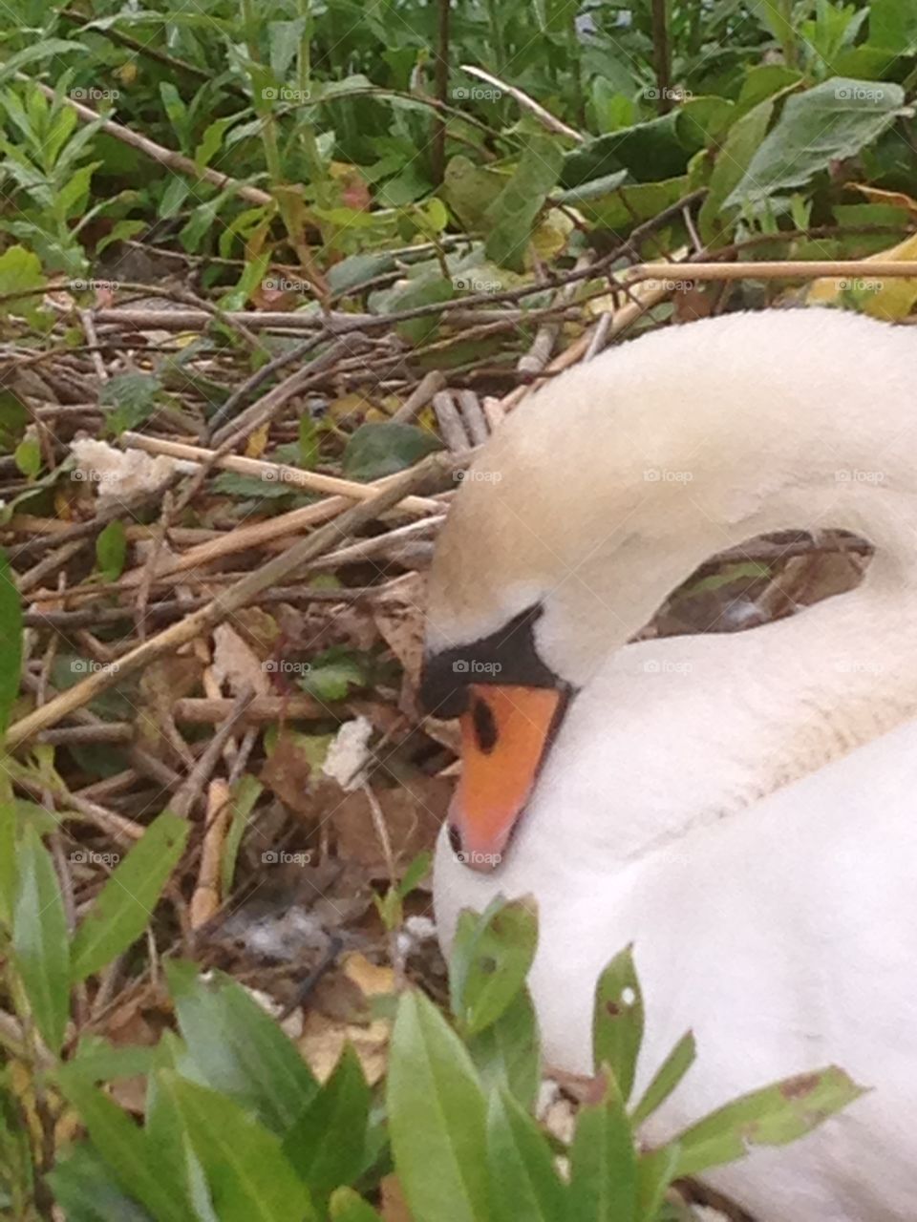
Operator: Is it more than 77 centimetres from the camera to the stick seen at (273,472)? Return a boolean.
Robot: True
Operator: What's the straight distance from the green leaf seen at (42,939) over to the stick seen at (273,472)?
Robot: Approx. 40.7 centimetres
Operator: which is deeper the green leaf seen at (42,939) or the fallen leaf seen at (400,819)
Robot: The fallen leaf
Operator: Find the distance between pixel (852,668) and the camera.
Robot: Approx. 95.0 centimetres
